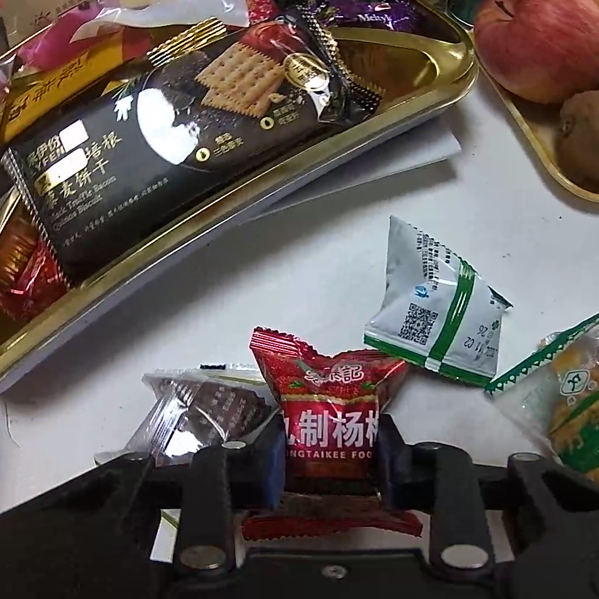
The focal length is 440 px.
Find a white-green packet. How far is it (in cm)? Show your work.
Pixel: (435, 306)
Opposite edges: (426, 369), (453, 252)
Size in pixels = sqrt((453 - 426)^2 + (369 - 252)^2) = 120 px
Physical size ≈ 4.5 cm
Depth = focal length * physical size / size in pixels = 440 * 4.5 / 120 = 16.5 cm
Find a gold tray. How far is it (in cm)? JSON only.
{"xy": [407, 108], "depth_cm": 16.6}
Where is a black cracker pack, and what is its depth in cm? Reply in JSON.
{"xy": [176, 141], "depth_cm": 13.9}
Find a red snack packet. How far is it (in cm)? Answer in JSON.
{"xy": [328, 395], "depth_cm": 13.8}
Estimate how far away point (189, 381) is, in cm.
18.6
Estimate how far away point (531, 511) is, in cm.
7.1
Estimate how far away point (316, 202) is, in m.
0.211
